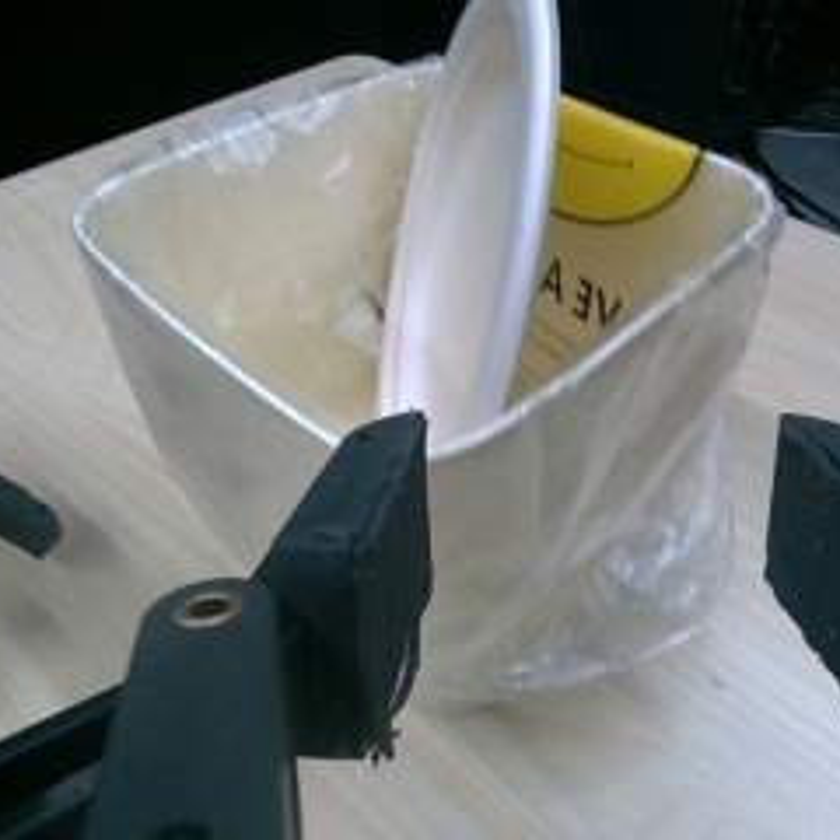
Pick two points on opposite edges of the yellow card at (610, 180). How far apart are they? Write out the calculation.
True span ≈ 3.3 cm
Edge pixels: (594, 222), (632, 124)
Span in the image = sqrt((632 - 594)^2 + (222 - 124)^2) = 105 px
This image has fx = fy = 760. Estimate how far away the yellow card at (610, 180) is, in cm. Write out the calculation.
Distance = focal length * true span / span in the image = 760 * 3.3 / 105 = 23.9 cm
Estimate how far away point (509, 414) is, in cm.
15.6
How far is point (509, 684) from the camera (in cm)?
21.6
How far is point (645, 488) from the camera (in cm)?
21.8
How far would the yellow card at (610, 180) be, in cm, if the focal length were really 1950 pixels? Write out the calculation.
Distance = focal length * true span / span in the image = 1950 * 3.3 / 105 = 61.3 cm
